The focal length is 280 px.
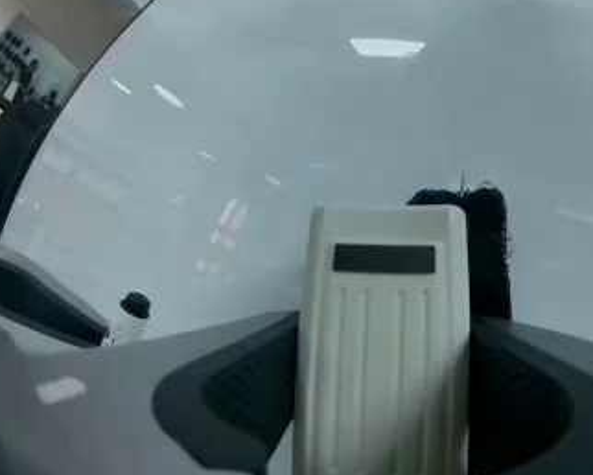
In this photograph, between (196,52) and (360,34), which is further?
(196,52)

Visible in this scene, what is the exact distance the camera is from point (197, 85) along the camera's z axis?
0.282 m

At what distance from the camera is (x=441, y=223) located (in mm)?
76

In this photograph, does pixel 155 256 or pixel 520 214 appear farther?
pixel 155 256

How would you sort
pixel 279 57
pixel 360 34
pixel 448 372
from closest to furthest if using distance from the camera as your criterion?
pixel 448 372 → pixel 360 34 → pixel 279 57

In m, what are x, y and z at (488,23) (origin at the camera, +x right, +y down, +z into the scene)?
(0.135, -0.160, 0.133)

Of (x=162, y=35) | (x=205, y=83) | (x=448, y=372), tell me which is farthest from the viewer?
(x=162, y=35)

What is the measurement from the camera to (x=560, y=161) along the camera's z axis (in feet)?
0.315

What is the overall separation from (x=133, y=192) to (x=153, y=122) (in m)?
0.086

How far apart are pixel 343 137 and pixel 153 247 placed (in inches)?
7.06

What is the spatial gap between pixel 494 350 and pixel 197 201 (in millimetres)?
213

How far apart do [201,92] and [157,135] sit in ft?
0.216

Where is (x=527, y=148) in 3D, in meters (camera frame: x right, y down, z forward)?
(0.120, -0.044, 0.107)

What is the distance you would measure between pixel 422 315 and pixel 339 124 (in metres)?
0.140

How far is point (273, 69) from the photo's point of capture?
8.96 inches

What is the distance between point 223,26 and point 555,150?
0.391m

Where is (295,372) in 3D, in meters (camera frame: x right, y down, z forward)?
(-0.002, 0.044, 0.091)

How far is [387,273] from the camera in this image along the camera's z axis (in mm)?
80

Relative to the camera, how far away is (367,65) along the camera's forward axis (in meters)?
0.176

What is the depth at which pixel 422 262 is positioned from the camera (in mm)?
76

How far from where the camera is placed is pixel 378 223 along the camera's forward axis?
0.084 m

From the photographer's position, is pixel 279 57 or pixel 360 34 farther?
pixel 279 57

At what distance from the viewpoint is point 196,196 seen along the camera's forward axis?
0.225m
